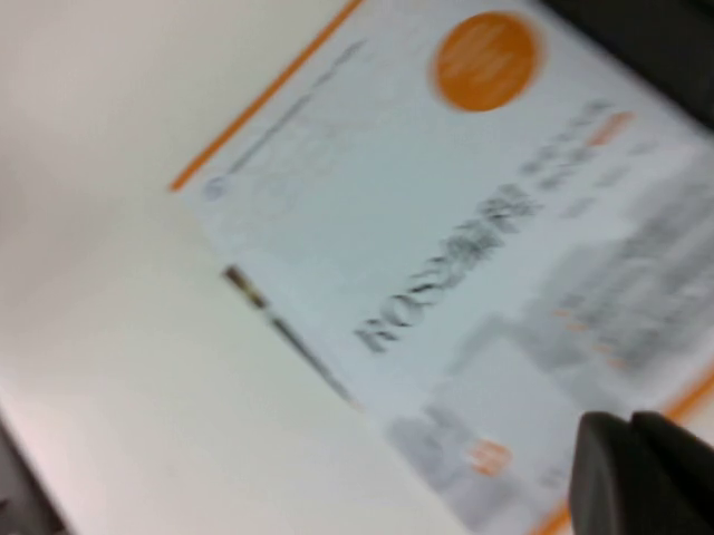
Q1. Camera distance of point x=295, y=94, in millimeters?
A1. 378mm.

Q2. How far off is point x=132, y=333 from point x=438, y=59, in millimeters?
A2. 222mm.

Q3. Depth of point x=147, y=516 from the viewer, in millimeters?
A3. 350mm.

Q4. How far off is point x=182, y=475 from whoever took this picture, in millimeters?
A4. 351mm.

